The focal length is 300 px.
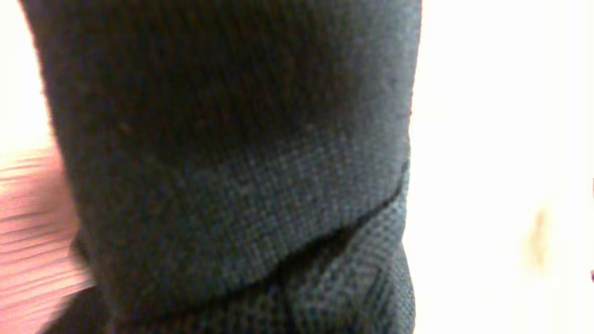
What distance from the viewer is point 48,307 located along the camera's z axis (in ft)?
0.694

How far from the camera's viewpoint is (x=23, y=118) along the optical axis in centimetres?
20.8

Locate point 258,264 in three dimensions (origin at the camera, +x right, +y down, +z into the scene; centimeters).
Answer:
(-0.8, 1.9, 5.9)

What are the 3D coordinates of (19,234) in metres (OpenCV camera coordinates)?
(-0.192, 0.046, 0.206)

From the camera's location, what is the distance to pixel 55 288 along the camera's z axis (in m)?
0.213

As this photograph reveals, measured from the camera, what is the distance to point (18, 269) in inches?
8.08

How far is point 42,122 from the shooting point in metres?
0.212

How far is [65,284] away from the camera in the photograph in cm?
21.6

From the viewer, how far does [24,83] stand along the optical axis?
0.209m

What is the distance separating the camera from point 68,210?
8.55 inches

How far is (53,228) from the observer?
0.213 metres

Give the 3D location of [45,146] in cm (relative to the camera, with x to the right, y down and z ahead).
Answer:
(-18.1, -1.6, 21.3)
